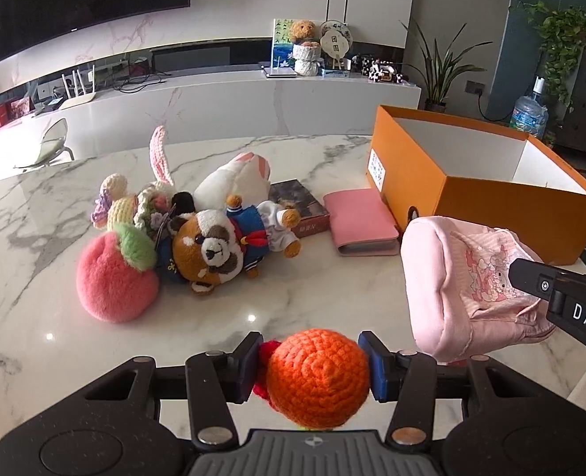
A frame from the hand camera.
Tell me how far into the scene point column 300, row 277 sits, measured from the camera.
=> 327 millimetres
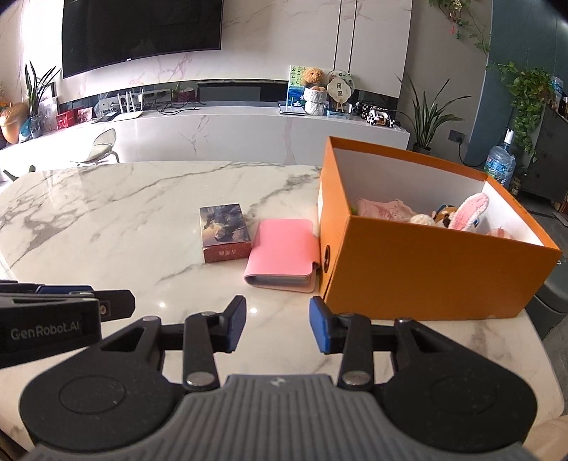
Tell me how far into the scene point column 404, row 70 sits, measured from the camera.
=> 1410 millimetres
